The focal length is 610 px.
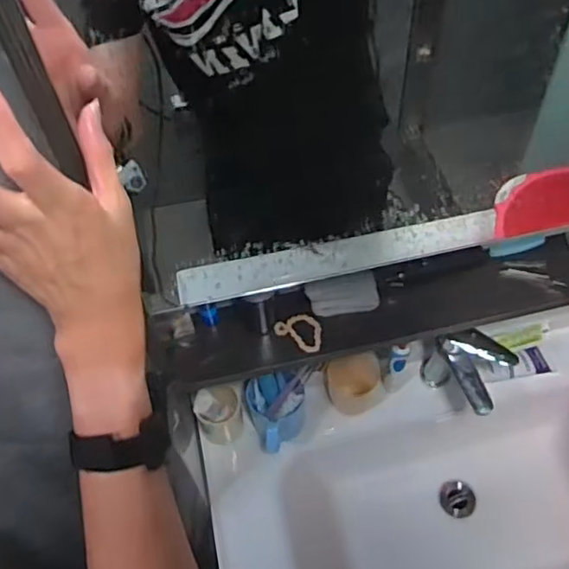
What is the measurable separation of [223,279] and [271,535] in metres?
0.52

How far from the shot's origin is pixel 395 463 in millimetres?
1007

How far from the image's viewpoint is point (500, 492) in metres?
1.00

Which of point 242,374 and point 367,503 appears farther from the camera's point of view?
point 367,503

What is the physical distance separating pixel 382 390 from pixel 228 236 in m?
0.41

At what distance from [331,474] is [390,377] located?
0.18 m

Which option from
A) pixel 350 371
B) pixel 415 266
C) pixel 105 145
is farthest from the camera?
pixel 350 371

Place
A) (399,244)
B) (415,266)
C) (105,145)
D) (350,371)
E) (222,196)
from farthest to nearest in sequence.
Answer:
1. (222,196)
2. (350,371)
3. (415,266)
4. (399,244)
5. (105,145)

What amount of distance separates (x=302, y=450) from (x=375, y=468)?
0.443 ft

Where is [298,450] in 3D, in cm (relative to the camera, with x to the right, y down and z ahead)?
(2.3, 26.4, 96.1)

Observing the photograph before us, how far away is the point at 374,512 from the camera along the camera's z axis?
3.282 feet

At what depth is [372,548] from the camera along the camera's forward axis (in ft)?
3.26

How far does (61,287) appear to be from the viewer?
374mm

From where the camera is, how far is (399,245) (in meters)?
0.60

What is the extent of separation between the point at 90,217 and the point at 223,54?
502 millimetres

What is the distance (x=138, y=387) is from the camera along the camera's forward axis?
1.331 ft

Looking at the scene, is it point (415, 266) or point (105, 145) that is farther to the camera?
point (415, 266)

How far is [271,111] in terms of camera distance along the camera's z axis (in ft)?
2.82

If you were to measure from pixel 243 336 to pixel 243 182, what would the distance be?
0.33 m

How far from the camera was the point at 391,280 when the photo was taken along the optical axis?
771mm

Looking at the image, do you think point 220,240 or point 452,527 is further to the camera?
point 220,240

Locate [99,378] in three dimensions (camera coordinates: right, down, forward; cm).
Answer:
(-12.1, 6.1, 39.4)

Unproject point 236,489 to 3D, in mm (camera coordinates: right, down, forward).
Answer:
(-74, 316, 938)
